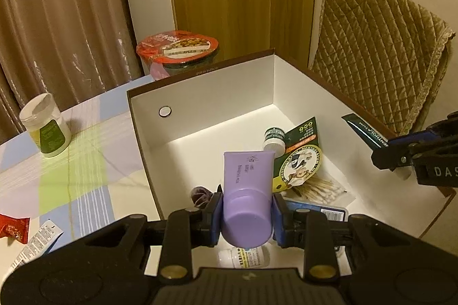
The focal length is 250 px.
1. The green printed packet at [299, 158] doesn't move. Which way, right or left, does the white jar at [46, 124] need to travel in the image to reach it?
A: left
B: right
B
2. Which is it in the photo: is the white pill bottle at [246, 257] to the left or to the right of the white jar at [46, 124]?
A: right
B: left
A
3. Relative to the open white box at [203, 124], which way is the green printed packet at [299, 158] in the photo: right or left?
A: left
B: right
B
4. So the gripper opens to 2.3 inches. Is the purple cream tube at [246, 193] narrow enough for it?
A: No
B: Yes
B
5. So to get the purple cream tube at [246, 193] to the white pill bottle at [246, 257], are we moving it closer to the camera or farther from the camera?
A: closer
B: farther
B
